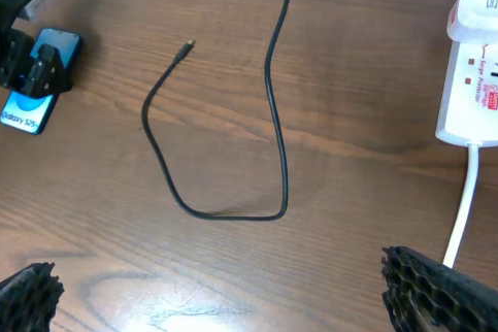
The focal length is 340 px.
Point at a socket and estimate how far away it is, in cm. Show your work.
Pixel: (487, 81)
Opposite edges: (476, 144), (490, 44)
Apparent span = sqrt((490 - 476)^2 + (144 - 44)^2) = 101 px
True span ≈ 10.4 cm
Distance from the camera = focal length * true span / apparent span = 340 * 10.4 / 101 = 35.0 cm
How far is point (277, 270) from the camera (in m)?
0.351
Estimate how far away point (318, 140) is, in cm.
37.5
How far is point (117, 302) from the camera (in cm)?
37.9
